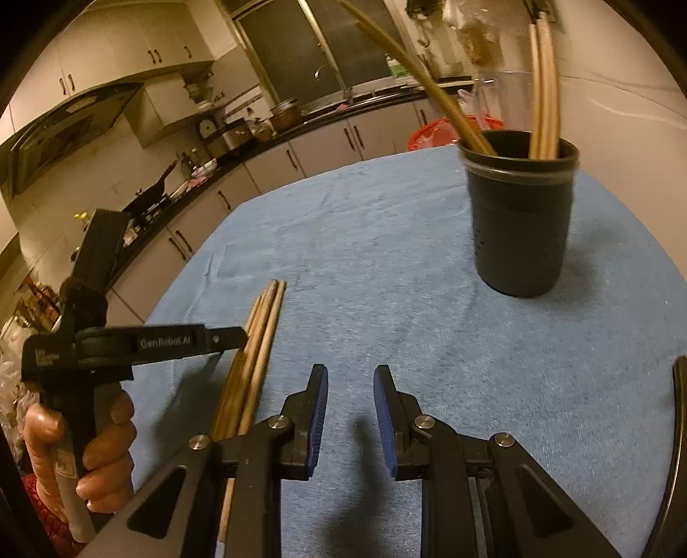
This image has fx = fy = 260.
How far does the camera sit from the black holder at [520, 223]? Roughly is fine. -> Approximately 5 inches.
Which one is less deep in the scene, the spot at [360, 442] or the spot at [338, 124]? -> It's the spot at [360, 442].
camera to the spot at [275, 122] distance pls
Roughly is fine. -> Roughly 59 inches.
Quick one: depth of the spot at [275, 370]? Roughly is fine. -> Close to 8 inches.
